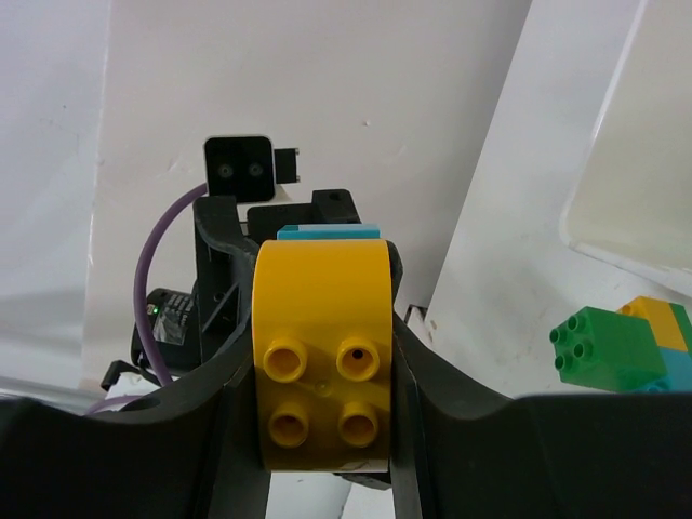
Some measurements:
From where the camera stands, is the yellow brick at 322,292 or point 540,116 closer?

The yellow brick at 322,292

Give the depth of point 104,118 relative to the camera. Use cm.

62.2 centimetres

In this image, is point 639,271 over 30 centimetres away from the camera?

No

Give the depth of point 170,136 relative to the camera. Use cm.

63.7 centimetres

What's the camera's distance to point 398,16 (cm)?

60.2 centimetres

